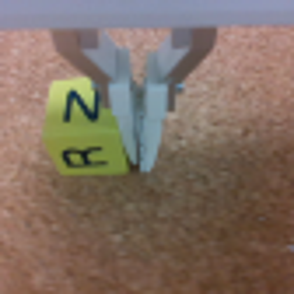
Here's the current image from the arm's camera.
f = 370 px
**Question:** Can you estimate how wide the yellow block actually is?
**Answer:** around 3.2 cm

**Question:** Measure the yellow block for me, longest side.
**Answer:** around 4.5 cm

